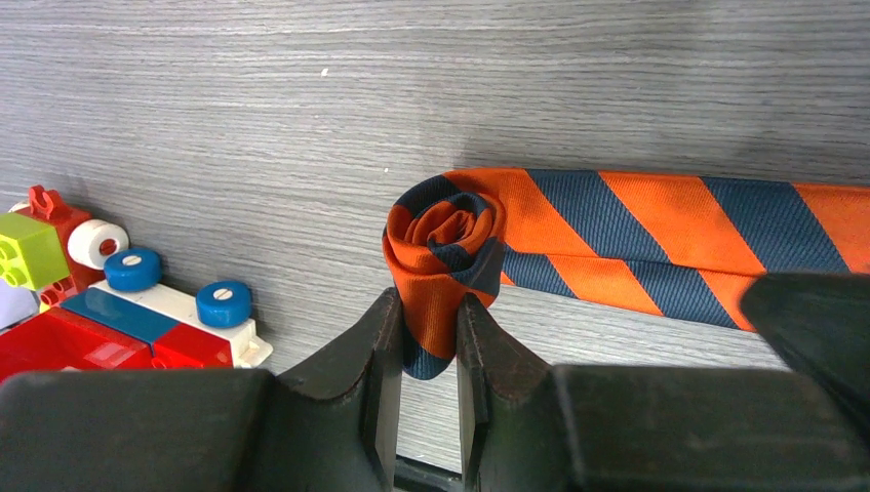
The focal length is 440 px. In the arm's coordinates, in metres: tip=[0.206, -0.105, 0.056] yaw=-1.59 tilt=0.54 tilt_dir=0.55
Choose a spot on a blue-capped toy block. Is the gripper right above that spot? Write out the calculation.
Blue-capped toy block: pixel (94, 304)
Going straight down, the gripper lands at: (427, 301)
Offset right in the picture ≈ -0.194 m
Offset up in the picture ≈ -0.048 m
Picture right, in the arm's axes = (cos(yaw), sin(yaw)) = (cos(-1.59), sin(-1.59)) = (-0.019, -1.000)
Picture up, in the arm's axes = (-sin(yaw), cos(yaw)) = (1.000, -0.019)
Move = offset right * picture right + offset up * picture up = -0.194 * (-0.019, -1.000) + (-0.048) * (1.000, -0.019) = (-0.044, 0.195) m
Target = tip + move = (0.206, -0.105) + (-0.044, 0.195) = (0.162, 0.090) m
Distance to move = sqrt((-0.044)^2 + 0.195^2) = 0.200 m
Lined up (within 0.02 m)? 0.200 >= 0.02, so no
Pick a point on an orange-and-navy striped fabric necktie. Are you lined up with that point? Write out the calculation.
Orange-and-navy striped fabric necktie: pixel (647, 243)
Going straight down, the gripper lands at: (427, 301)
Offset right in the picture ≈ 0.070 m
Offset up in the picture ≈ 0.017 m
Picture right, in the arm's axes = (cos(yaw), sin(yaw)) = (cos(-1.59), sin(-1.59)) = (-0.019, -1.000)
Picture up, in the arm's axes = (-sin(yaw), cos(yaw)) = (1.000, -0.019)
Move = offset right * picture right + offset up * picture up = 0.070 * (-0.019, -1.000) + 0.017 * (1.000, -0.019) = (0.016, -0.070) m
Target = tip + move = (0.206, -0.105) + (0.016, -0.070) = (0.222, -0.175) m
Distance to move = sqrt(0.016^2 + (-0.070)^2) = 0.072 m
Lined up (within 0.02 m)? 0.072 >= 0.02, so no
